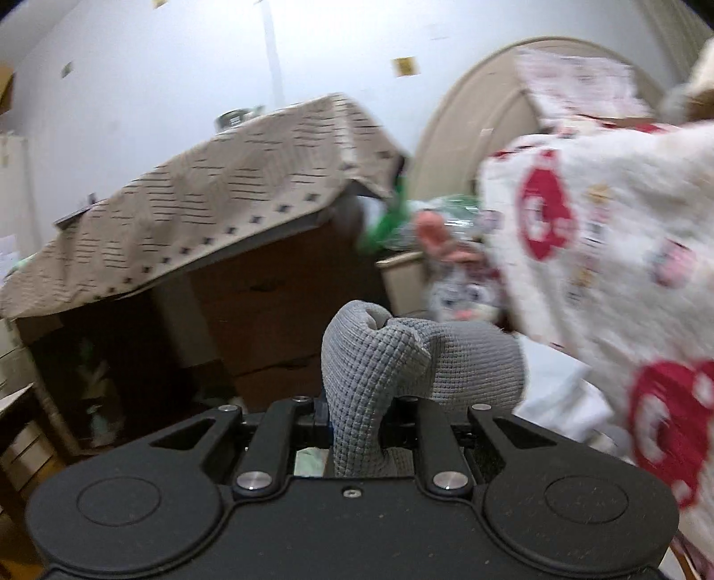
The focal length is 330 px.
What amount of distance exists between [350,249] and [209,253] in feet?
0.94

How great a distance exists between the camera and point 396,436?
95 mm

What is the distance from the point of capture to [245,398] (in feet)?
2.48

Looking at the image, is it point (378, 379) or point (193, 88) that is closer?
point (378, 379)

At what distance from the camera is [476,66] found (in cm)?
91.4

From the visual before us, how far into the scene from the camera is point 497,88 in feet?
3.06

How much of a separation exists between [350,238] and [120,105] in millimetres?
1202

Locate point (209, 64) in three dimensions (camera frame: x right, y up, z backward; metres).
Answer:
(-0.541, 0.956, -0.944)

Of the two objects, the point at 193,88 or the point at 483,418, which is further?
the point at 193,88

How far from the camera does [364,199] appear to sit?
86.0 cm

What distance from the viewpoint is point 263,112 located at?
1035 millimetres

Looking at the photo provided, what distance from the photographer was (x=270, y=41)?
3.088 feet

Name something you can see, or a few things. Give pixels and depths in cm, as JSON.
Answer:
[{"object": "grey garment", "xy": [370, 370], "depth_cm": 9.6}]

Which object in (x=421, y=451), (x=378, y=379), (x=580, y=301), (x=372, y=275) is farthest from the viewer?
(x=372, y=275)

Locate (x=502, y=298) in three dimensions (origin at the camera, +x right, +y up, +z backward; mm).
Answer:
(379, 33, -770)

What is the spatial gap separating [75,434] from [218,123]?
4.438ft

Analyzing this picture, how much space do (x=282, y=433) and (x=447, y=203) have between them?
0.94 m

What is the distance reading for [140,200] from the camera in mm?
526
